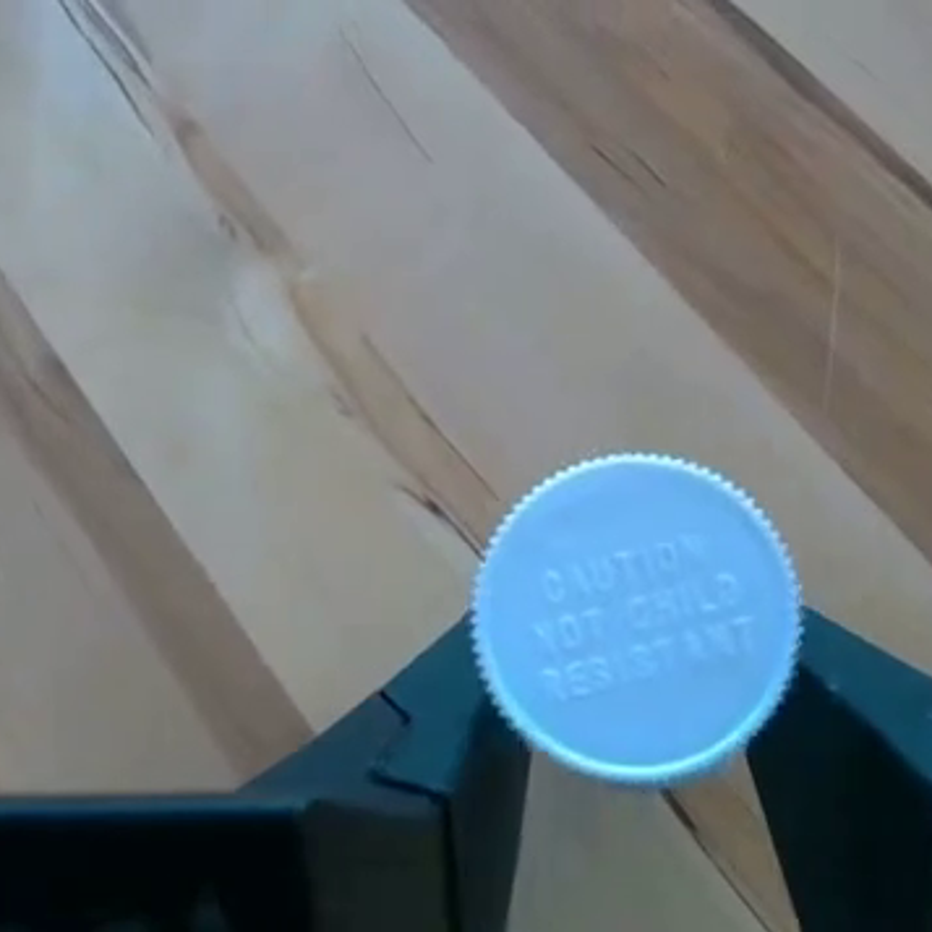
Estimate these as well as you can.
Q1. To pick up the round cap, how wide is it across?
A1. 2.6 centimetres

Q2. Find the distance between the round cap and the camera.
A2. 6.8 centimetres

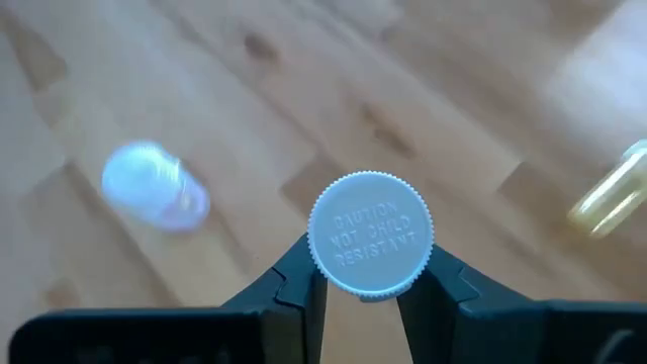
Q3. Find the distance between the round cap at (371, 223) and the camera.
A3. 6.9 centimetres

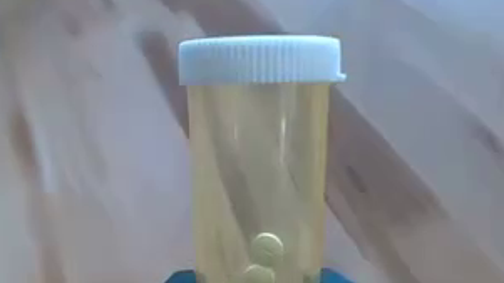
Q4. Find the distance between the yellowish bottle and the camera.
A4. 8.5 centimetres

